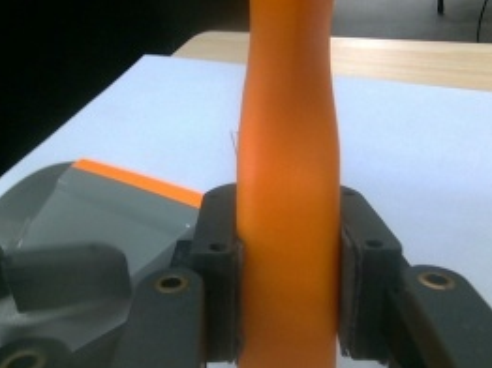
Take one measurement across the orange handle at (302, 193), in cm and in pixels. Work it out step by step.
Physical size ~ 2.1 cm
Edges: (239, 193), (338, 193)
Size in the image = 338 - 239 = 99 px
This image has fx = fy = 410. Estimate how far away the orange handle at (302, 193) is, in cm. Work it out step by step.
Depth = focal length * physical size / size in the image = 410 * 2.1 / 99 = 8.7 cm
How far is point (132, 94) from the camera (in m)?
0.454
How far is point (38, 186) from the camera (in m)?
0.355
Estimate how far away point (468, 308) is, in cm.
6.2
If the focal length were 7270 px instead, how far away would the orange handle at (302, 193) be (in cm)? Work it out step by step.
Depth = focal length * physical size / size in the image = 7270 * 2.1 / 99 = 154.2 cm
